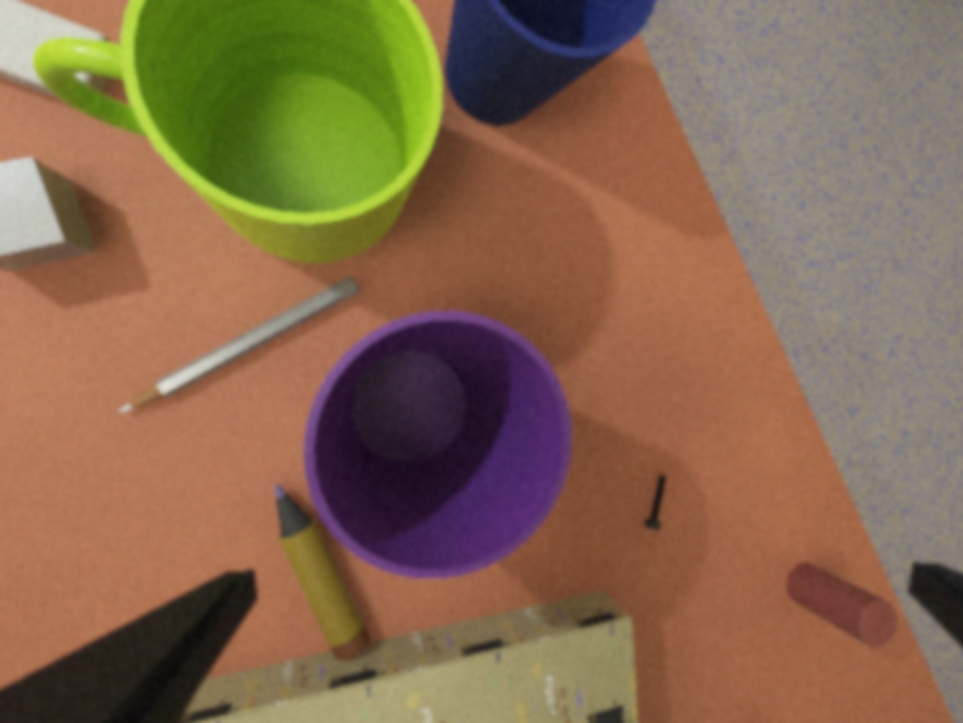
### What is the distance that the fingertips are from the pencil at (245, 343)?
0.226 m

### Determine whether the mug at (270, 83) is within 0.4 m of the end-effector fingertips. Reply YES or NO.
YES

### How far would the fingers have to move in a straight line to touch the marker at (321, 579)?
0.218 m

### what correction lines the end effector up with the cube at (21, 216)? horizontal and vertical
left by 0.199 m, up by 0.054 m

